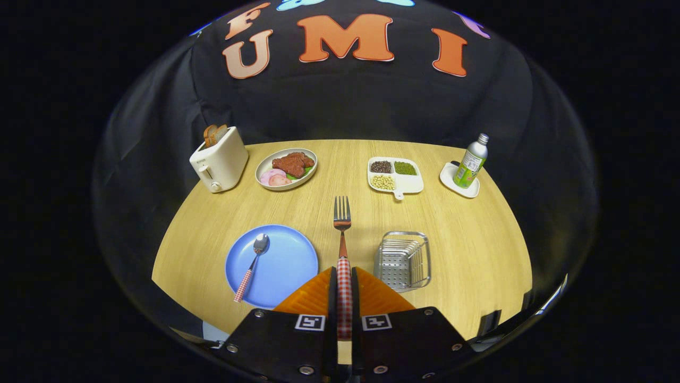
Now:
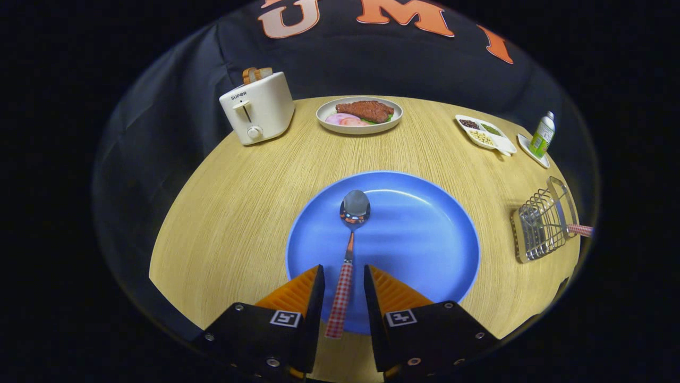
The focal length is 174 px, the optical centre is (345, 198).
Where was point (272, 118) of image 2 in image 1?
[226, 176]
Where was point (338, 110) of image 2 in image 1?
[273, 165]
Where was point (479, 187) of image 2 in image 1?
[354, 231]
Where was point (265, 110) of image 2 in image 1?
[221, 171]
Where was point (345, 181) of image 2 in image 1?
[256, 229]
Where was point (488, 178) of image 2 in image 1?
[368, 223]
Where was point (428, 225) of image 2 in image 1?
[297, 258]
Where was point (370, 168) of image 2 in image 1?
[277, 218]
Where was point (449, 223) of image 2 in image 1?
[310, 258]
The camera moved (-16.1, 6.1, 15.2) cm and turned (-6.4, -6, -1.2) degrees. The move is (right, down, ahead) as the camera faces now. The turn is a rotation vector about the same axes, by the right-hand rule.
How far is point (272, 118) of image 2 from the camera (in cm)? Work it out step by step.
Match in image 1: (226, 176)
Lens distortion: too large to triangulate
Depth by eye: about 31.7 cm
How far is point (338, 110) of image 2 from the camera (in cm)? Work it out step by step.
Match in image 1: (273, 165)
Lens distortion: too large to triangulate
Depth by eye: about 38.3 cm
